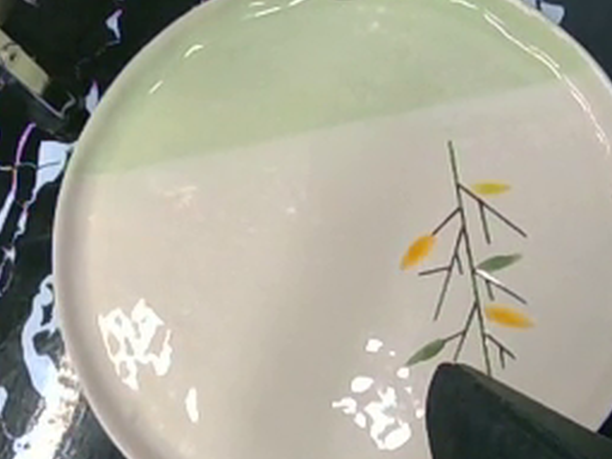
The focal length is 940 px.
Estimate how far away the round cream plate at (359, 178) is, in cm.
32.4
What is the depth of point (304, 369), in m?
0.329
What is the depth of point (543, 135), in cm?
31.7
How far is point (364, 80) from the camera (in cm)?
34.1
